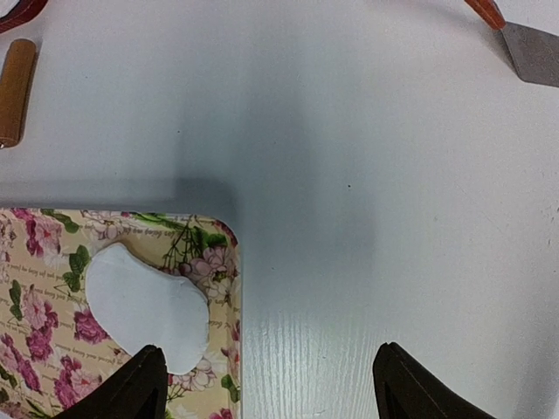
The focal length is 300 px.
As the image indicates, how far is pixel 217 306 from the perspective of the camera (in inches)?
7.38

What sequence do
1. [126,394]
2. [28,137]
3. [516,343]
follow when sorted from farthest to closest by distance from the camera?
[28,137], [516,343], [126,394]

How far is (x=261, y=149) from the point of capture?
0.195 m

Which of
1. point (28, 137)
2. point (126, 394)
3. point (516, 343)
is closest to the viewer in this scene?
point (126, 394)

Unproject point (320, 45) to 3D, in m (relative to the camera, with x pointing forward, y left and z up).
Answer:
(0.200, -0.035, 0.123)

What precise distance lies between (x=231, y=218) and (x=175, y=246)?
4.2 centimetres

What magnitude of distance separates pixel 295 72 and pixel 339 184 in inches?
3.37

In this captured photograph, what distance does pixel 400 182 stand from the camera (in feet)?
0.626

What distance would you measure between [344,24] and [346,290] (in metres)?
0.199

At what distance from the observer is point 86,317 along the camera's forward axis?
0.614 feet

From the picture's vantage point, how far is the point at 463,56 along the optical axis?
19.6 cm

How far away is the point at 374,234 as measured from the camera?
7.44 inches

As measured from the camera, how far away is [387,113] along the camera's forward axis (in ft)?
0.638

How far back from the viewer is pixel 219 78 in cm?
20.0

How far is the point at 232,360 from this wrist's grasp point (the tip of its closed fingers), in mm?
98

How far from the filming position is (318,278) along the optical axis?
0.188m

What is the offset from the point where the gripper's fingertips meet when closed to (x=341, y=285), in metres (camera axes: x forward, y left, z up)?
(0.093, -0.041, 0.003)

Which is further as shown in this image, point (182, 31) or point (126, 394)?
point (182, 31)

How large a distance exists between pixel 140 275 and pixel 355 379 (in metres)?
0.164

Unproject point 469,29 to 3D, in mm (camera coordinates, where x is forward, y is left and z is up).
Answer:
(198, -177, 164)

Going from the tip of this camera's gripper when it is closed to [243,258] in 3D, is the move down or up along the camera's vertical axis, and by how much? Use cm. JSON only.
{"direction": "up", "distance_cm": 2.0}

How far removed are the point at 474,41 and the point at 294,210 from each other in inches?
8.81

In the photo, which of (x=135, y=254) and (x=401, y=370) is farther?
(x=135, y=254)

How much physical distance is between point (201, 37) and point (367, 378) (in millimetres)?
282

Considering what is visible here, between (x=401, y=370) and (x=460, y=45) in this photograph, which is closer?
(x=401, y=370)

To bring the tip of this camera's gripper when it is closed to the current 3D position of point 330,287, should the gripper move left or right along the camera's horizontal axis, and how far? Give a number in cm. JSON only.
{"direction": "right", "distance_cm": 3.5}

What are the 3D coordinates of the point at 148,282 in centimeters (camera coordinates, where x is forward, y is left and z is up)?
(18.2, 8.2, -4.7)
